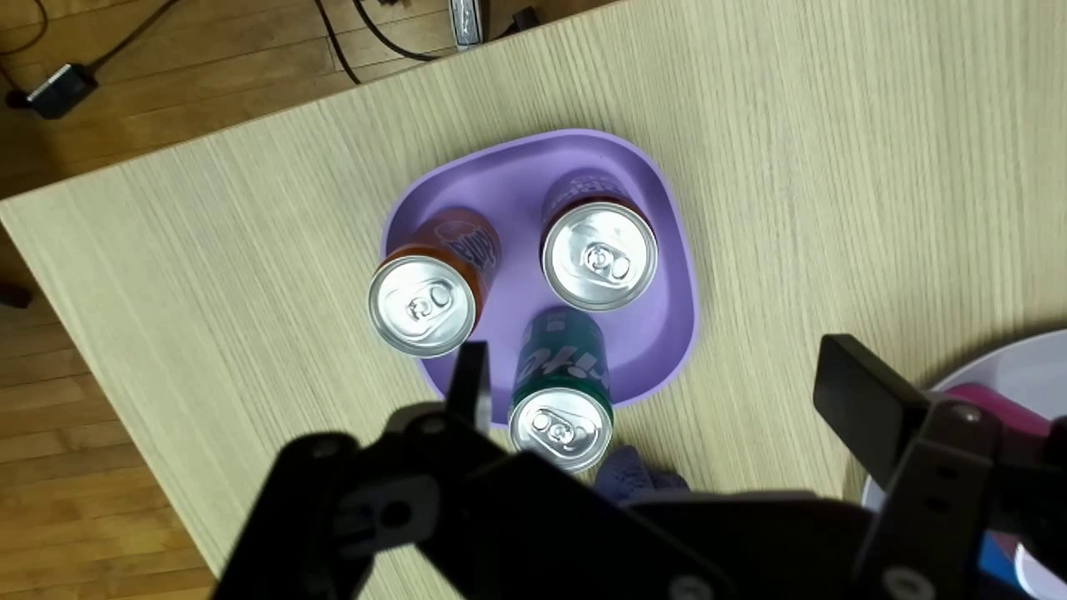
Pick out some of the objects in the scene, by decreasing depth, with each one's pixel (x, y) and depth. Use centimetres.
1. black power adapter: [72, 83], 108.1 cm
2. dark purple object: [648, 340], 41.4 cm
3. white round plate: [1031, 372], 41.0 cm
4. dark purple object: [623, 477], 40.9 cm
5. green soda can: [561, 412], 31.6 cm
6. orange soda can: [429, 294], 29.5 cm

